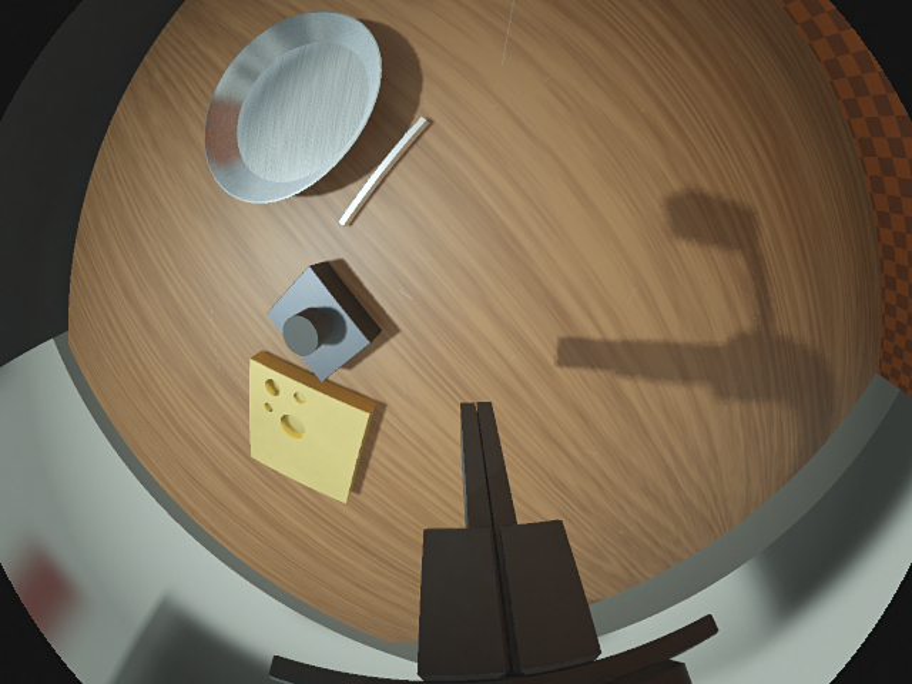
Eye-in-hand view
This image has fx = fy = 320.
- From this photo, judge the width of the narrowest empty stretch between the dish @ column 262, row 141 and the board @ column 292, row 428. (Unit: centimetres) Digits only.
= 11.7
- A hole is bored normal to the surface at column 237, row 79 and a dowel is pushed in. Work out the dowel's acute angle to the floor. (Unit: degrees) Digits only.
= 33
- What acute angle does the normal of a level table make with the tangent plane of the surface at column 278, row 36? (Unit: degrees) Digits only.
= 32
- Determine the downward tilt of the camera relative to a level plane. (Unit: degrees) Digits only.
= 69
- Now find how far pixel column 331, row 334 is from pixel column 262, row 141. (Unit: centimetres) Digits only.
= 14.7
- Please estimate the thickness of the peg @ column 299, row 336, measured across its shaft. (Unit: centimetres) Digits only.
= 2.5
